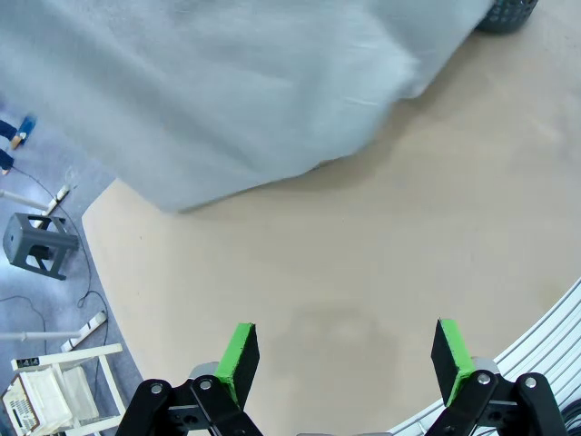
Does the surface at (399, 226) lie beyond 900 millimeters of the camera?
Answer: no
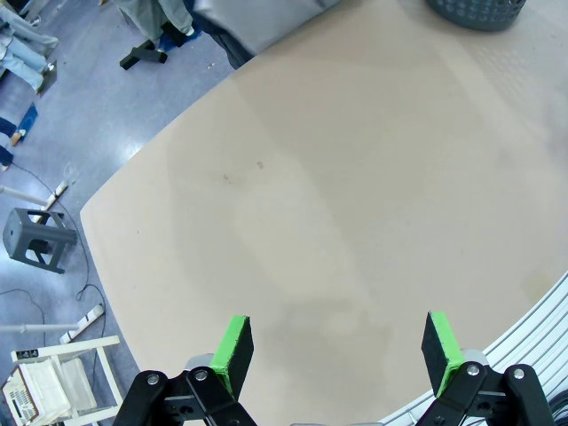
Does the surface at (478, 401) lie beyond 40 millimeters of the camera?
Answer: yes
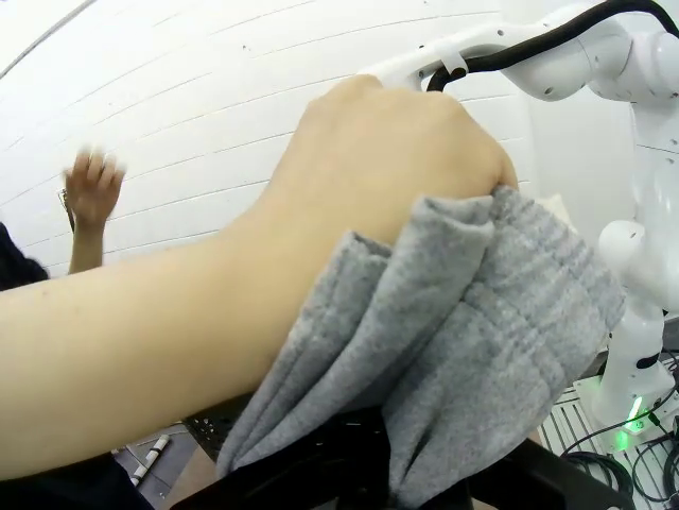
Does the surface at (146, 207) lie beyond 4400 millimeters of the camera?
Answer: no
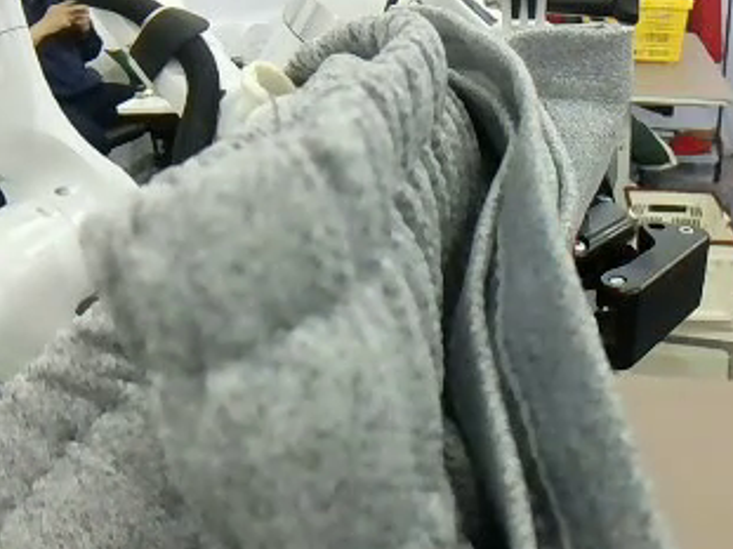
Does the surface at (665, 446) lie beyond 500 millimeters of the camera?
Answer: yes
